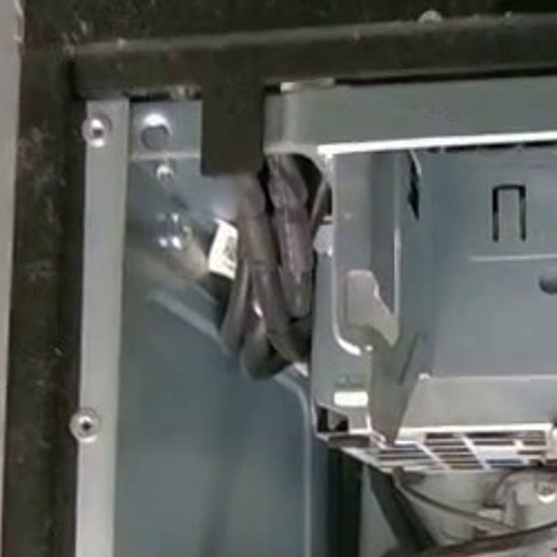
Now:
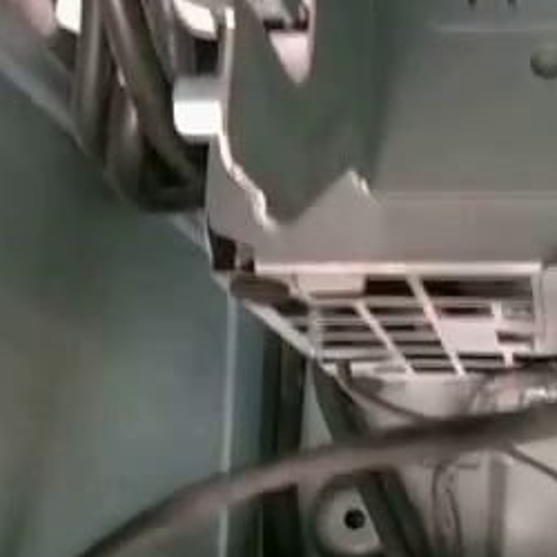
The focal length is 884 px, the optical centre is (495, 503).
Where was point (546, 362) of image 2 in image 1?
[555, 464]
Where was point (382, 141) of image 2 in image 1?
[437, 340]
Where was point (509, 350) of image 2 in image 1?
[526, 458]
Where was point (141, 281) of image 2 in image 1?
[255, 428]
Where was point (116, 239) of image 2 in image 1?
[241, 403]
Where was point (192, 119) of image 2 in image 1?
[346, 400]
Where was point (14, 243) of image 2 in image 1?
[193, 433]
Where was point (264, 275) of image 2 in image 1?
[354, 434]
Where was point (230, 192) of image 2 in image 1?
[330, 378]
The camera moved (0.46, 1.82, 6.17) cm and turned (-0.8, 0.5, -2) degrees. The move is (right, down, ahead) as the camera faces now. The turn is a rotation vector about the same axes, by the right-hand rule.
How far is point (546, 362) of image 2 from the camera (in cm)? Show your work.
In image 1: (555, 464)
Lens distortion: small
Corrected for the turn = (555, 464) rotated by (0.8, -0.5, 2) degrees = (549, 454)
Parallax in y = 454 - 362 = 92 px
Pixels from centre = 454 - 503 = -49 px
Depth = (focal length * move down - pixels from centre * move ahead) / parallax = (884 * 1.82 - (-49) * 6.17) / 92 = (1608.88 - (-302.33)) / 92 = 1911.21 / 92 = 20.8 cm
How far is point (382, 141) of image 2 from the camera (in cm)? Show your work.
In image 1: (437, 340)
Lens distortion: small
Corrected for the turn = (437, 340) rotated by (0.8, -0.5, 2) degrees = (435, 325)
Parallax in y = 325 - 141 = 184 px
Pixels from centre = 325 - 503 = -178 px
Depth = (focal length * move down - pixels from centre * move ahead) / parallax = (884 * 1.82 - (-178) * 6.17) / 184 = (1608.88 - (-1098.26)) / 184 = 2707.14 / 184 = 14.7 cm
